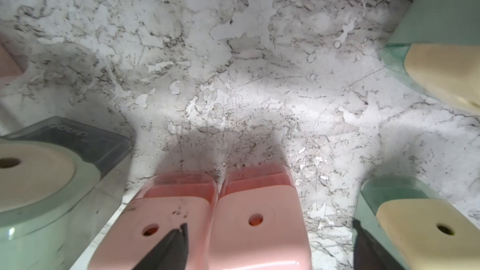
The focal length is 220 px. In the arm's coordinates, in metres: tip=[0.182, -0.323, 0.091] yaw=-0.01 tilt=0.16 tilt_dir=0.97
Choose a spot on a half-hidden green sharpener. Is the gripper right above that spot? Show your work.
Half-hidden green sharpener: at (32, 190)
Spot straight below the gripper: (255, 148)
Gap right in the picture ~ -0.099 m
Gap up in the picture ~ 0.020 m (measured in the arm's xy plane; from this camera angle, the point appears below the landing spot)
Picture right, in the arm's axes = (cos(yaw), sin(yaw)) = (cos(-0.01), sin(-0.01)) = (1.000, -0.010)
Picture up, in the arm's axes = (-sin(yaw), cos(yaw)) = (0.010, 1.000)
Move = gap right * picture right + gap up * picture up = -0.099 * (1.000, -0.010) + 0.020 * (0.010, 1.000) = (-0.099, 0.021) m
Target = tip + move = (0.182, -0.323) + (-0.099, 0.021) = (0.083, -0.302) m
Distance to move = sqrt((-0.099)**2 + 0.021**2) = 0.101 m
Lined up (within 0.02 m)? 0.101 >= 0.02, so no
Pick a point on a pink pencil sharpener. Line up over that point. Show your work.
Pink pencil sharpener: at (261, 269)
Spot straight below the gripper: (255, 148)
Gap right in the picture ~ -0.002 m
Gap up in the picture ~ -0.020 m
Picture right, in the arm's axes = (cos(yaw), sin(yaw)) = (cos(-0.01), sin(-0.01)) = (1.000, -0.010)
Picture up, in the arm's axes = (-sin(yaw), cos(yaw)) = (0.010, 1.000)
Move = gap right * picture right + gap up * picture up = -0.002 * (1.000, -0.010) + (-0.020) * (0.010, 1.000) = (-0.002, -0.020) m
Target = tip + move = (0.182, -0.323) + (-0.002, -0.020) = (0.180, -0.343) m
Distance to move = sqrt((-0.002)**2 + (-0.020)**2) = 0.02010 m
Already lined up (within 0.02 m)? 0.02010 >= 0.02, so no
